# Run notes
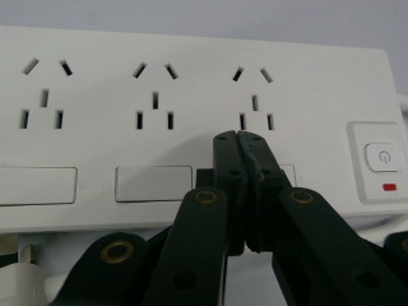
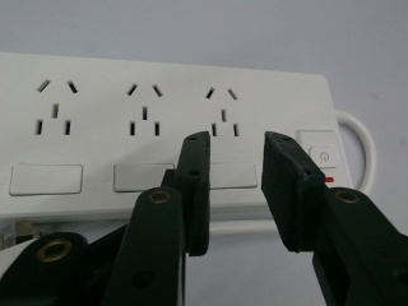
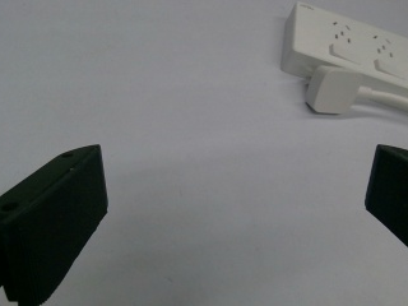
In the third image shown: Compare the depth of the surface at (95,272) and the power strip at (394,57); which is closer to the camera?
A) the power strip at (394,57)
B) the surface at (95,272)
B) the surface at (95,272)
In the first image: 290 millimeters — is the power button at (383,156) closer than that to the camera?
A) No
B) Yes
B) Yes
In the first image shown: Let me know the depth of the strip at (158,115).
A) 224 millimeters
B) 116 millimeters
B) 116 millimeters
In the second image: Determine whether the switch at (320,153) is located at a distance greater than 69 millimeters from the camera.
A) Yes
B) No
A) Yes
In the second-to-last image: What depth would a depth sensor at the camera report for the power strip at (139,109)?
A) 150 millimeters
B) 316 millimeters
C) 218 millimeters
A) 150 millimeters
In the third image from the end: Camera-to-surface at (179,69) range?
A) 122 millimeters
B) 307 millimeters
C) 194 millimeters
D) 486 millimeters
A) 122 millimeters
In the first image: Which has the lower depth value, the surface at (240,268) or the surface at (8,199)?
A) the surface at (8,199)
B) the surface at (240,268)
A) the surface at (8,199)
